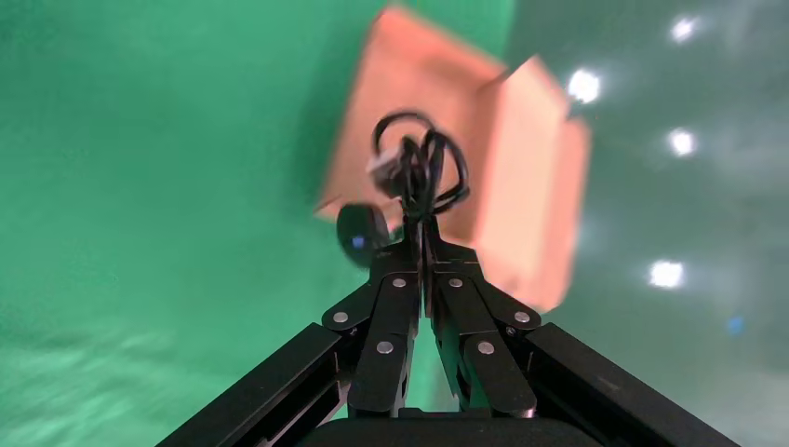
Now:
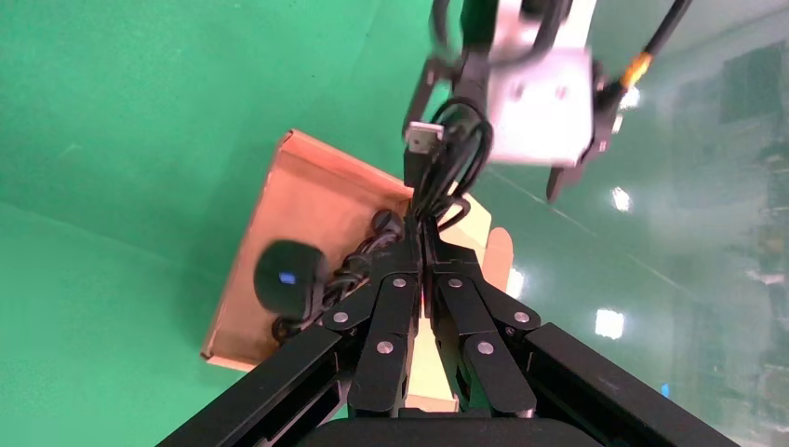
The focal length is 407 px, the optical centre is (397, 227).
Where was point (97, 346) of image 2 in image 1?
[241, 193]
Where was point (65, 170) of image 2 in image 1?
[200, 37]
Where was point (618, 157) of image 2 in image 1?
[707, 44]
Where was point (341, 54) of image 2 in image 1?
out of view
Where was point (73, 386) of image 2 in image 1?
[227, 225]
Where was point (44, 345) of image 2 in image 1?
[201, 189]
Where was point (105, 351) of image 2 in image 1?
[248, 198]
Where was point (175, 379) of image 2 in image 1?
[305, 227]
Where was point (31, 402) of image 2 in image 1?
[198, 235]
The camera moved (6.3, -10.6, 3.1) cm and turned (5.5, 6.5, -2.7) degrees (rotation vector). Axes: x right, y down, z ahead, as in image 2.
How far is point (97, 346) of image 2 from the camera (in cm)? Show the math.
Same point in image 1: (241, 193)
Lens distortion: small
With the camera's turn undone = (241, 193) rotated by (-5.5, -6.5, 2.7) degrees = (187, 223)
Shift in y = 223 − 346 = -123 px
Pixels from centre = 223 − 227 = -4 px
Depth = (focal length × move down − pixels from centre × move ahead) / shift = (407 × (-10.6) − (-4) × 3.1) / (-123) = (-4314.2 − (-12.4)) / (-123) = -4301.8 / (-123) = 35.0 cm
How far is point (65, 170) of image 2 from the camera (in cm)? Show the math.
Same point in image 1: (200, 37)
Lens distortion: small
With the camera's turn undone = (200, 37) rotated by (-5.5, -6.5, 2.7) degrees = (158, 63)
Shift in y = 63 − 170 = -107 px
Pixels from centre = 63 − 227 = -164 px
Depth = (focal length × move down − pixels from centre × move ahead) / shift = (407 × (-10.6) − (-164) × 3.1) / (-107) = (-4314.2 − (-508.4)) / (-107) = -3805.8 / (-107) = 35.6 cm
